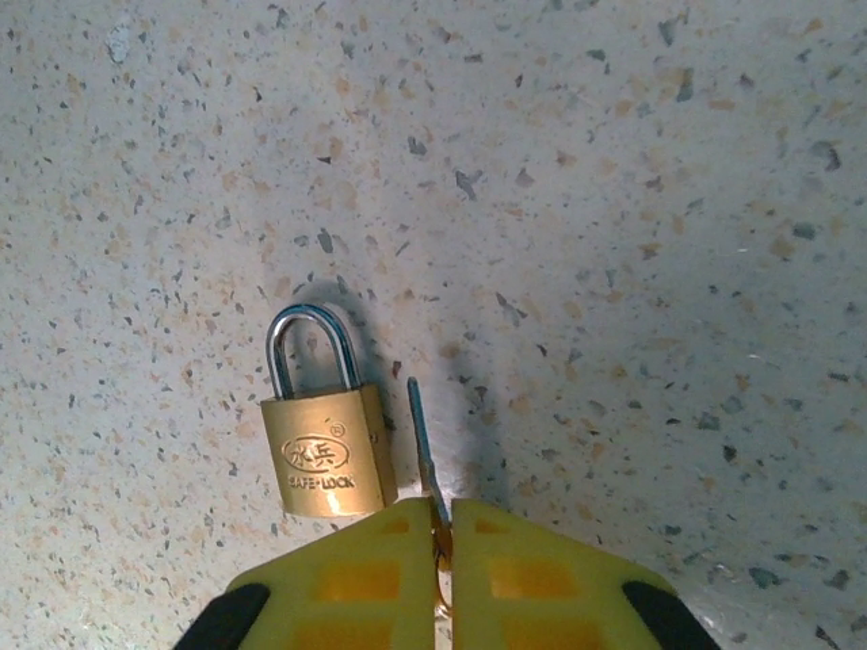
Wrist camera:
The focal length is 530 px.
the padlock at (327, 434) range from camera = 10.1 cm.
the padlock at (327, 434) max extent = 4.2 cm.
